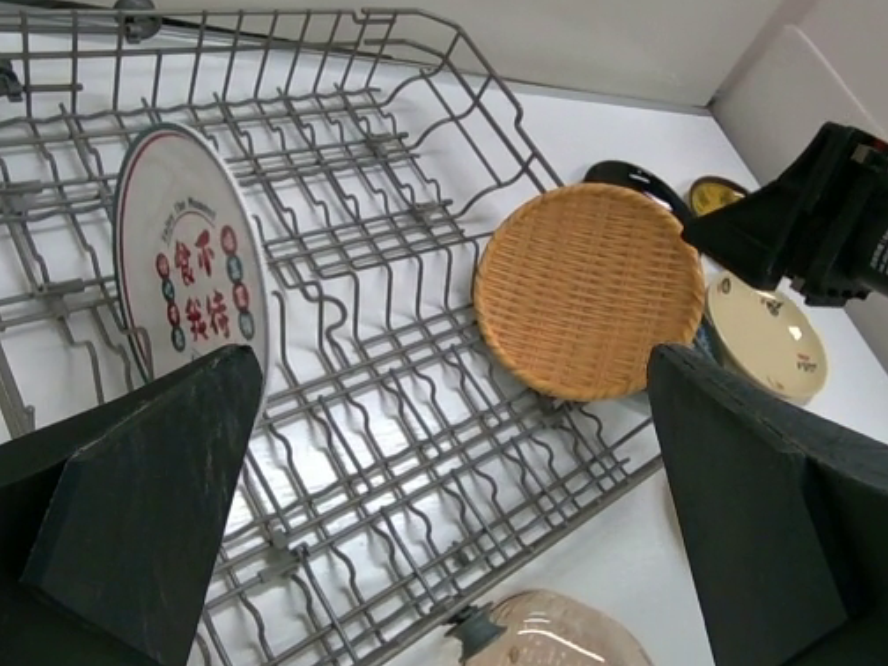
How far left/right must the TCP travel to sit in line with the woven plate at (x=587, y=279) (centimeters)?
right by 9.5
